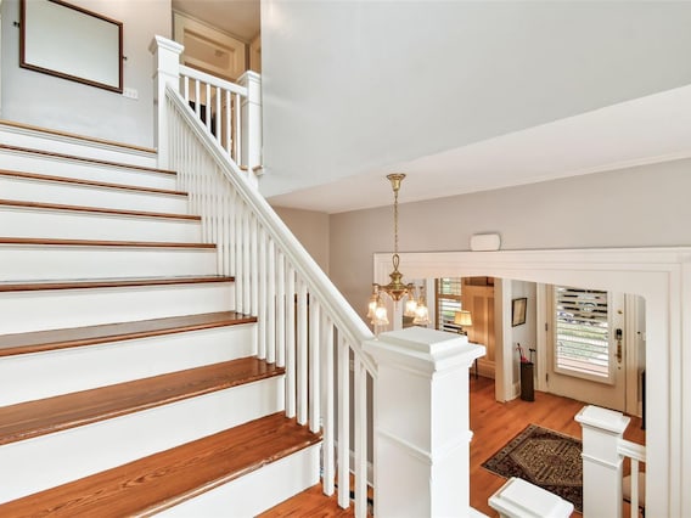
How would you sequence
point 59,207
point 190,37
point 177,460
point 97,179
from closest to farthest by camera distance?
point 177,460 < point 59,207 < point 97,179 < point 190,37

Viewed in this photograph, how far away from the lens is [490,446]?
4.16 m

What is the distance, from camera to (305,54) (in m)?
2.36

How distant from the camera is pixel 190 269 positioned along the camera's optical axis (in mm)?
1914

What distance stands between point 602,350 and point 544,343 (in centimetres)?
76

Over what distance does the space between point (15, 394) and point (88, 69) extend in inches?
142

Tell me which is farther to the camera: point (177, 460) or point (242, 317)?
point (242, 317)

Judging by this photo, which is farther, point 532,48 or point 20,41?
point 20,41

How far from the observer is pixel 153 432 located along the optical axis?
1.14 metres

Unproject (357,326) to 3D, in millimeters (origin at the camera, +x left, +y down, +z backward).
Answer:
(-35, 215, -1116)

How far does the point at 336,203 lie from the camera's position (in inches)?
127

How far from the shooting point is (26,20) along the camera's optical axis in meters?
3.06

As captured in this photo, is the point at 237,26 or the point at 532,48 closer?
the point at 532,48

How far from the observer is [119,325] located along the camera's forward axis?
57.0 inches

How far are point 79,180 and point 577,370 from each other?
6428mm

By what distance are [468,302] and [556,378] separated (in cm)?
173

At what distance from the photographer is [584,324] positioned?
538 centimetres

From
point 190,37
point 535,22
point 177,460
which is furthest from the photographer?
point 190,37

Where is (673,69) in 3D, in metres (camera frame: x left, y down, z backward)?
(-0.98, -0.57, -1.10)

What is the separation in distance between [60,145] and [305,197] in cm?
170

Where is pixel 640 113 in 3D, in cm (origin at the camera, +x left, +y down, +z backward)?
(-106, -52, -131)

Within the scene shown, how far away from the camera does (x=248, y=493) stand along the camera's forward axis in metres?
1.11

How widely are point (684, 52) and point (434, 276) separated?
2.09 meters
